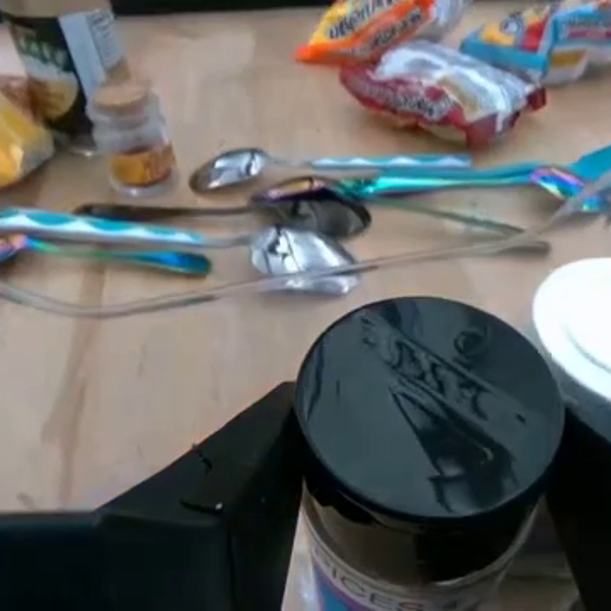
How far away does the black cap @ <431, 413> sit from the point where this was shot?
8.6cm
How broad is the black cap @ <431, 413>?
4.2cm
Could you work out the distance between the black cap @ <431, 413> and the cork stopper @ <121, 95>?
29.3cm
